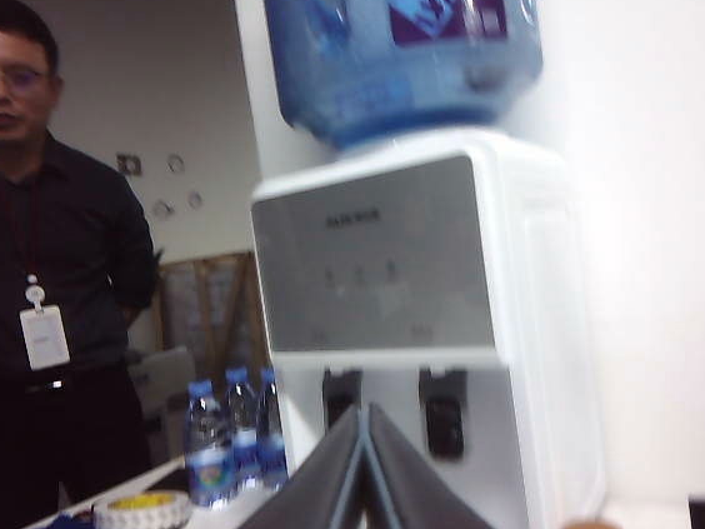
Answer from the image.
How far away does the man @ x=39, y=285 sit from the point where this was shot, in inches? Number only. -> 39.4
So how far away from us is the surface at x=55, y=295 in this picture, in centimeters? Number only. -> 102.5
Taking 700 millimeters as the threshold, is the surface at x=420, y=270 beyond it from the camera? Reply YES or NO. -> NO
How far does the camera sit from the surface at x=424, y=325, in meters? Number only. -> 0.466
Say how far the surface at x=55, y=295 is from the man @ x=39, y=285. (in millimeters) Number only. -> 34
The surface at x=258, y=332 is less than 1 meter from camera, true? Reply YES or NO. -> NO
